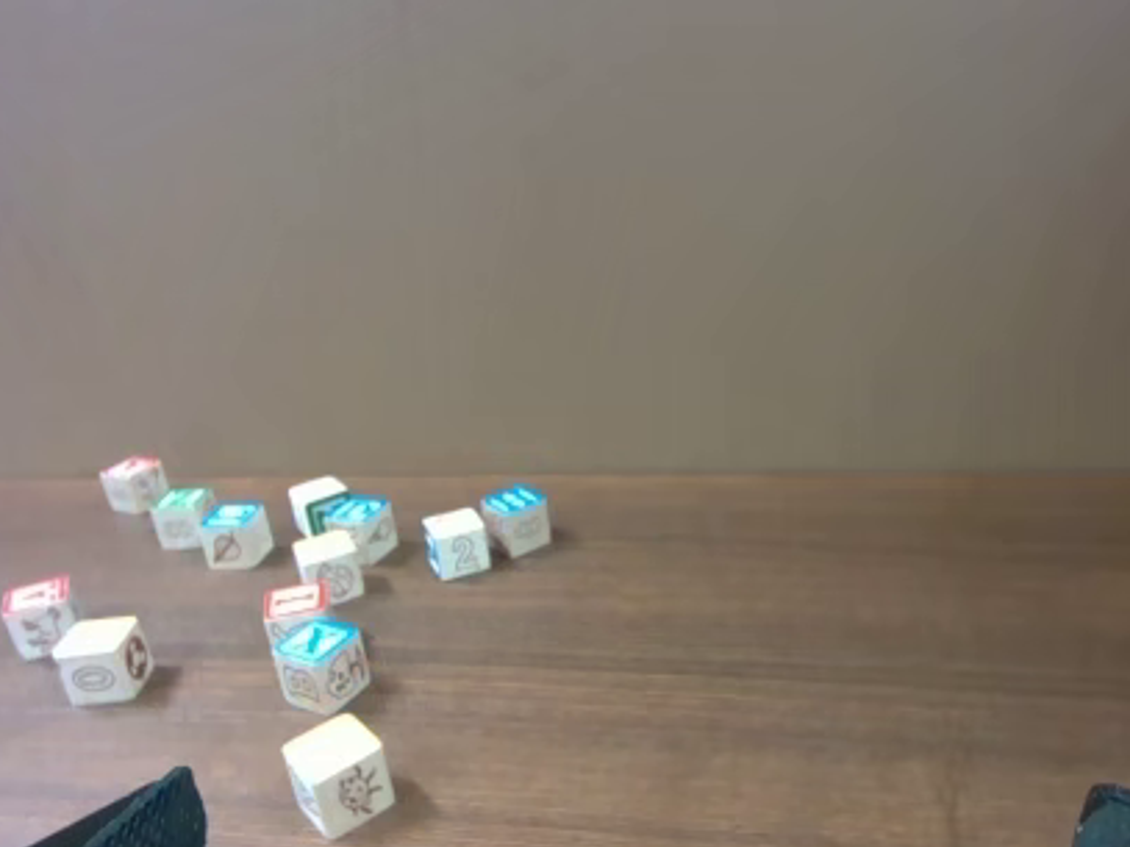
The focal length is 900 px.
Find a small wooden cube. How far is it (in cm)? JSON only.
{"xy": [101, 651], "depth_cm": 42.5}
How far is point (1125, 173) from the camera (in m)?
0.532
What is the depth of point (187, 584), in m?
0.535
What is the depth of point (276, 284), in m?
0.623
